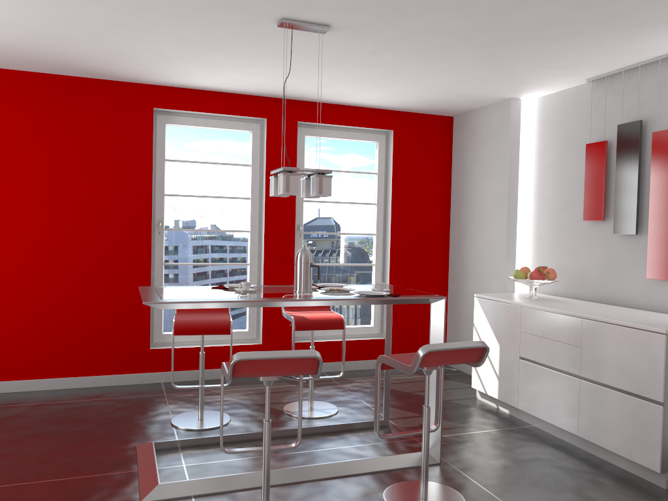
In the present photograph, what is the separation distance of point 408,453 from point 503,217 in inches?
101

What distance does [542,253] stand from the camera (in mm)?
5049

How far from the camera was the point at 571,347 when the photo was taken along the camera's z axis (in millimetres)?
3778

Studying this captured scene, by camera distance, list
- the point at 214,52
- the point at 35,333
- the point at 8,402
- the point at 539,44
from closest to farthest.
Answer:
the point at 539,44, the point at 214,52, the point at 8,402, the point at 35,333

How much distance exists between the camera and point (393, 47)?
3.84 m

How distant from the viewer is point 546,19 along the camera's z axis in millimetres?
3288

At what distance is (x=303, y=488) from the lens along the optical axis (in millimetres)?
3068

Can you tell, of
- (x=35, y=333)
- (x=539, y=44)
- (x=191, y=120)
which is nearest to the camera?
(x=539, y=44)

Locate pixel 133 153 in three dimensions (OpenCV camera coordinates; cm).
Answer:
(-172, -83, 496)

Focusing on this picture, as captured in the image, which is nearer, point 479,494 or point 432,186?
point 479,494

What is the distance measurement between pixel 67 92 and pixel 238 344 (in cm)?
261

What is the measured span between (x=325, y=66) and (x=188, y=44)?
102cm

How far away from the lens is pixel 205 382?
202 inches

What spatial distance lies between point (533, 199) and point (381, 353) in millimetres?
2095

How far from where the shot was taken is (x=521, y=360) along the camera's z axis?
4249mm

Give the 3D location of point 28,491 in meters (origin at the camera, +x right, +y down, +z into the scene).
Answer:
(-1.56, 1.23, 2.96)

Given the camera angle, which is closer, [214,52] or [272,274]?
[214,52]

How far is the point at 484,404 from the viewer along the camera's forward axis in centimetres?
470

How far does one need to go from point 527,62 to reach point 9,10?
334 centimetres

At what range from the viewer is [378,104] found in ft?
18.3

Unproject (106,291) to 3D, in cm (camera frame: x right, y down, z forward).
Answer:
(-194, 35, 493)

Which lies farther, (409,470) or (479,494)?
(409,470)

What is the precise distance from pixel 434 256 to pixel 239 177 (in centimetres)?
216
